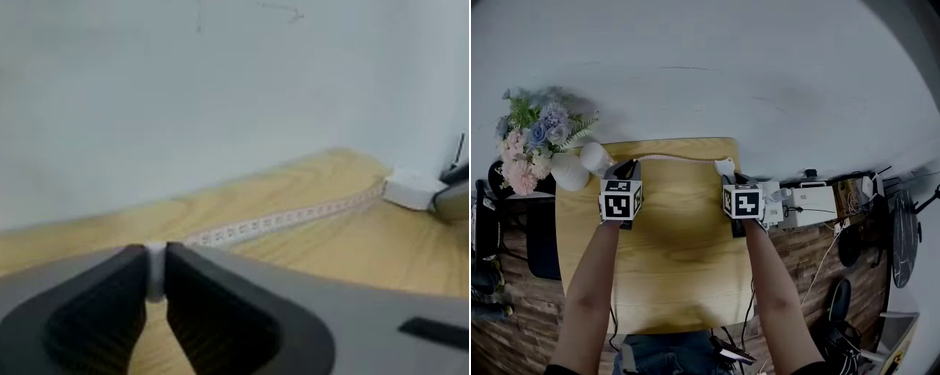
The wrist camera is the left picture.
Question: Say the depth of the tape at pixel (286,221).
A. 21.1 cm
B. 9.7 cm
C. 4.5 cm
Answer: A.

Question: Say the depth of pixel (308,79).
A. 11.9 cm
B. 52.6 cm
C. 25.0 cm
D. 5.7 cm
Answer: C.

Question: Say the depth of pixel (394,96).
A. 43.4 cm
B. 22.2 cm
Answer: A.

